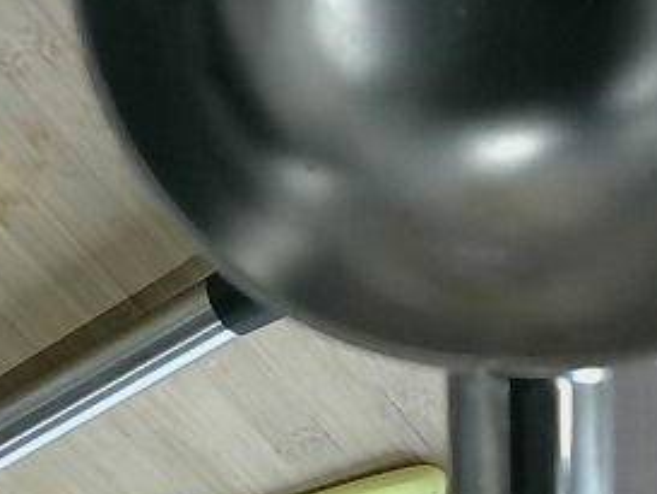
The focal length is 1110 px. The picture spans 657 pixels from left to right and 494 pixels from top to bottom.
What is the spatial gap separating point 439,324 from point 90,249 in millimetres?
310

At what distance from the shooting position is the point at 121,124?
0.400ft

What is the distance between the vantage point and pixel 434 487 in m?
0.468

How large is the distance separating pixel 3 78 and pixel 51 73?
16mm

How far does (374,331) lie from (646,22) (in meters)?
0.047

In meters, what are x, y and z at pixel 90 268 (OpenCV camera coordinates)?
(-0.086, 0.008, 0.415)

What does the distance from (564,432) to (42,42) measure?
0.994ft

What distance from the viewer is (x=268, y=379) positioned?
1.445 feet

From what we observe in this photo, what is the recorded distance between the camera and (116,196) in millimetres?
399

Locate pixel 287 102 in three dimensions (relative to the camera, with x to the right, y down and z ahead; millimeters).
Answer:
(-4, -16, 121)

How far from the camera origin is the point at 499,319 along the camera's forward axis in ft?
0.372

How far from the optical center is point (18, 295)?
42.1 cm

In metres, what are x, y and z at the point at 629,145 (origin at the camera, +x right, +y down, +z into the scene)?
(0.034, -0.011, 0.122)

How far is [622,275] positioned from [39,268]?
326 millimetres

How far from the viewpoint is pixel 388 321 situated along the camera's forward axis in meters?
0.118

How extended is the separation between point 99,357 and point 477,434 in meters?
0.325

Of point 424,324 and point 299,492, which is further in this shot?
point 299,492

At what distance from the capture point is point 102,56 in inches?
4.75

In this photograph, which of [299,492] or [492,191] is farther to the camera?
[299,492]

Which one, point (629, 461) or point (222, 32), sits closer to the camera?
point (222, 32)

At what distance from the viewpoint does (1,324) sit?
42.8 centimetres
